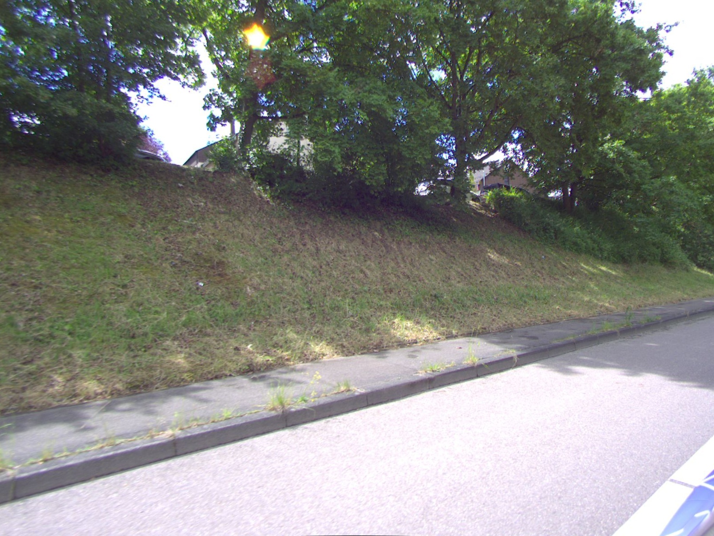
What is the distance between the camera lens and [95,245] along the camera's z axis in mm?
7670

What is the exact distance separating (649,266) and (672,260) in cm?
348

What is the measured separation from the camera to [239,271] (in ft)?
27.2

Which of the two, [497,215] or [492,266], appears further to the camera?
[497,215]

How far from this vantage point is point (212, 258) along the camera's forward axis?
844 centimetres

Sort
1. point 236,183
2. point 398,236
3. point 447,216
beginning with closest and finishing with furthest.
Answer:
1. point 236,183
2. point 398,236
3. point 447,216

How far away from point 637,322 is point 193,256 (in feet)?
32.0

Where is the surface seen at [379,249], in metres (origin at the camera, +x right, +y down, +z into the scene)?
(0.60, -0.47, 12.00)

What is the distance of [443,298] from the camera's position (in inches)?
401

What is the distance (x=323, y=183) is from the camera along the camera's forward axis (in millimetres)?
13691

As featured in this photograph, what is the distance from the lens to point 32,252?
694 cm

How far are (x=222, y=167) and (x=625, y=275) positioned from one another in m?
16.7

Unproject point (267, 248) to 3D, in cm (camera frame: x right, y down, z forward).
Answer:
(-196, -41, 970)

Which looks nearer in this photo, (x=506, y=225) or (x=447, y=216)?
(x=447, y=216)

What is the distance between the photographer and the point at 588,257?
64.5 feet

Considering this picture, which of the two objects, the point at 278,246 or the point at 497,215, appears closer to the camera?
the point at 278,246

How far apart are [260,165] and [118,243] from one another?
5770mm

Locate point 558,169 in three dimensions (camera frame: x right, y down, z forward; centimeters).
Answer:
(1035, -489, 2265)

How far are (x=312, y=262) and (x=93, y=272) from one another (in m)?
4.26

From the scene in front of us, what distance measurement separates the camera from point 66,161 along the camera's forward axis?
10265mm

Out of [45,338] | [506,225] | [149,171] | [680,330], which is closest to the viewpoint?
[45,338]

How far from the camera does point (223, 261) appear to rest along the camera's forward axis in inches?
333

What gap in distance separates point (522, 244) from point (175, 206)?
13.0 metres
